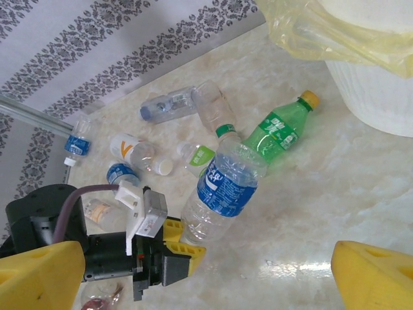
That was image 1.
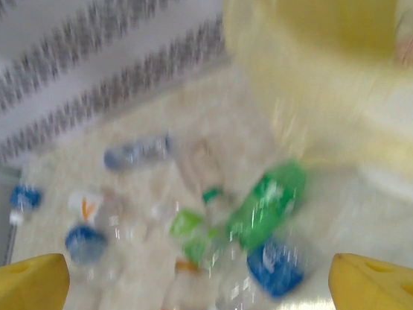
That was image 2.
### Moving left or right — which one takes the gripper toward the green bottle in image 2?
right

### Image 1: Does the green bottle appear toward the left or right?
right

